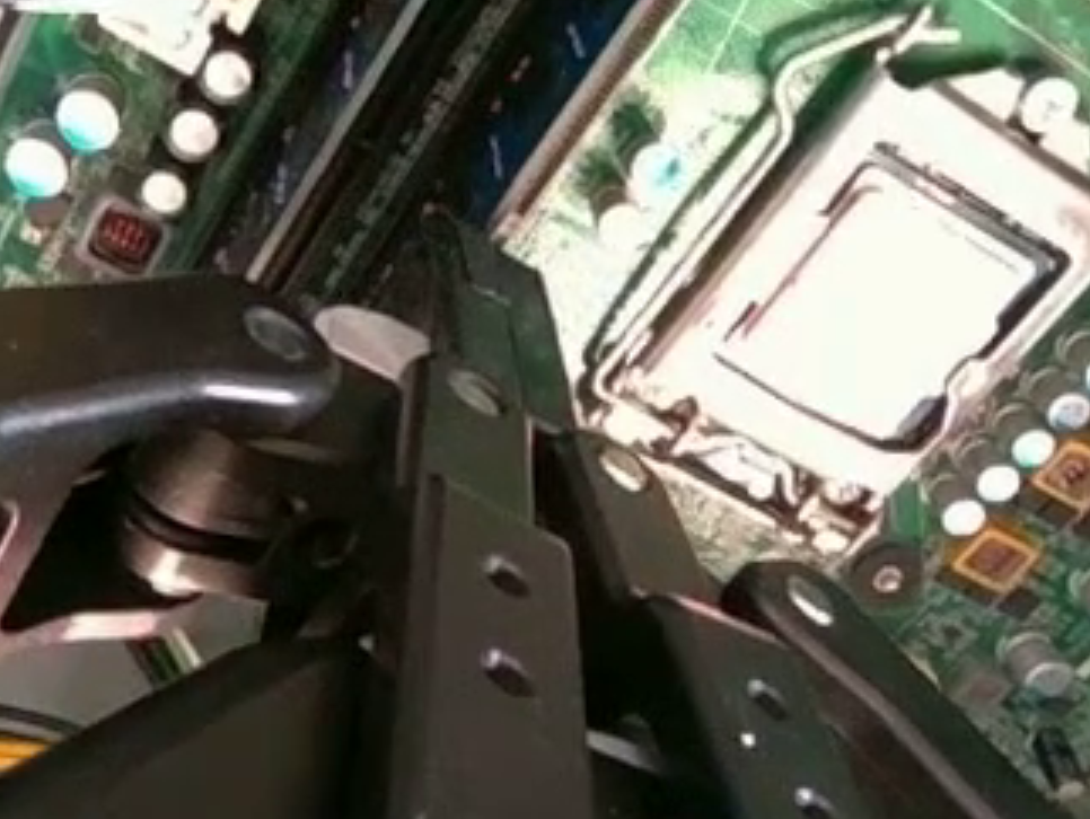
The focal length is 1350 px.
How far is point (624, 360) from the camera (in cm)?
19.3
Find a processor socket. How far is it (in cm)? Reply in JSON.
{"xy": [878, 279], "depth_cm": 18.3}
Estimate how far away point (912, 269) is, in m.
0.18
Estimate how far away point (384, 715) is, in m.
0.08
